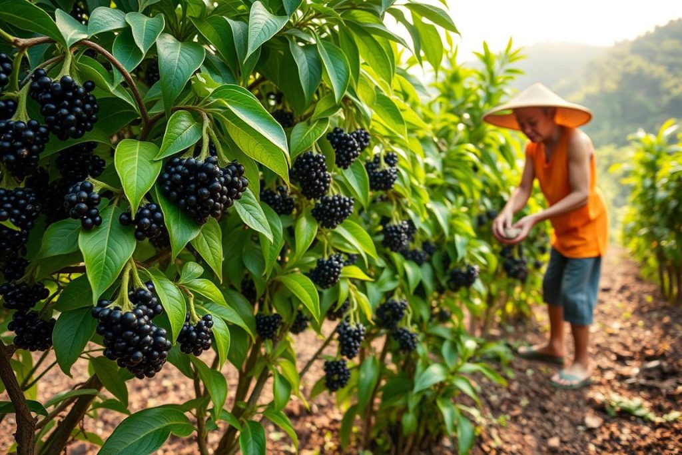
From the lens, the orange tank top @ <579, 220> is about 272.6 cm away.
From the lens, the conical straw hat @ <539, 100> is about 250.0 cm away.
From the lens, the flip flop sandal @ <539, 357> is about 306.0 cm away.
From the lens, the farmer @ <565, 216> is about 275.5 cm away.
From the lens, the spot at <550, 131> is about 265.6 cm away.
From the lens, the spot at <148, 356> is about 109.2 cm away.
